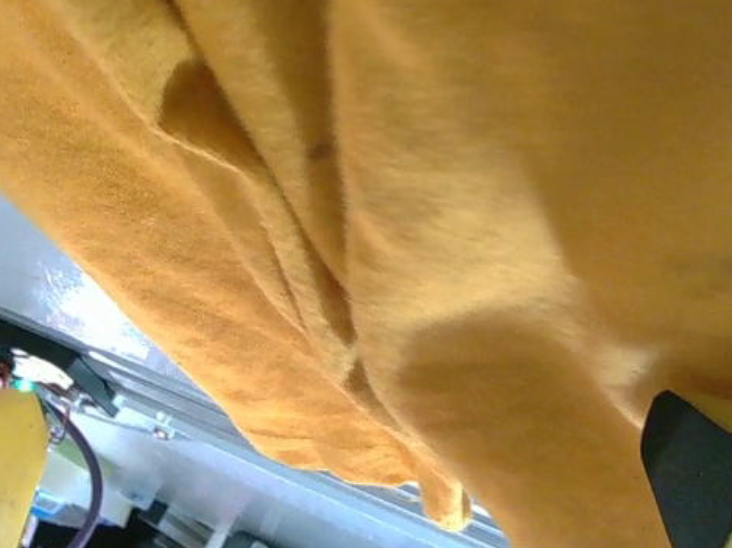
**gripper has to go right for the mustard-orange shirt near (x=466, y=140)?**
yep

